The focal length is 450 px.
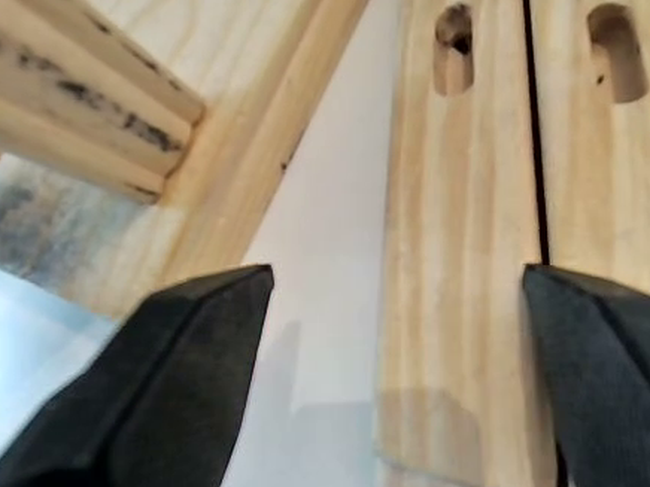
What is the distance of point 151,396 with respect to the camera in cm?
6.1

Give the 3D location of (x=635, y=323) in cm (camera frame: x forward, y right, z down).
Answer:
(5.9, 4.4, 1.1)

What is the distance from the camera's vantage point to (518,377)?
0.289 ft

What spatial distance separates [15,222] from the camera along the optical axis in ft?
0.536

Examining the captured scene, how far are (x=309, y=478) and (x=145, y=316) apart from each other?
6.6 cm

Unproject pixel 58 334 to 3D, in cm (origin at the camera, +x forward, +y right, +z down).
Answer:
(17.2, -9.3, 3.2)

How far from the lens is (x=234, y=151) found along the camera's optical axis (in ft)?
0.470

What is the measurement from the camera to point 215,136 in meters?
0.146

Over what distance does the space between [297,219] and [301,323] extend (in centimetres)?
3.7

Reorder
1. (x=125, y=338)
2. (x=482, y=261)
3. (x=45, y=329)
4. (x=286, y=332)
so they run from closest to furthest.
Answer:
(x=125, y=338) → (x=482, y=261) → (x=286, y=332) → (x=45, y=329)

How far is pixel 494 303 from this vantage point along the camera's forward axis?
9.5 cm

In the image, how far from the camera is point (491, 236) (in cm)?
10.3

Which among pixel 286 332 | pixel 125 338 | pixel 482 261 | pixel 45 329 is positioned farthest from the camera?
pixel 45 329

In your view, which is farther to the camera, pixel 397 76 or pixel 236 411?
pixel 397 76

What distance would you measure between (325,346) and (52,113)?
3.43 inches

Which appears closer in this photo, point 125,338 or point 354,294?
point 125,338

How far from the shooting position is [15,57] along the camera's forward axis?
0.108 meters

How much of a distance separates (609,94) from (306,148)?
0.095 meters

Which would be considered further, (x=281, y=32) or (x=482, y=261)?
(x=281, y=32)

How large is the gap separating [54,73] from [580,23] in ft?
0.430

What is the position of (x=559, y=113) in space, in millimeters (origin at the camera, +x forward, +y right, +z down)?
(109, 59, -33)

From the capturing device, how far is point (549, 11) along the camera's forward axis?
0.122 m
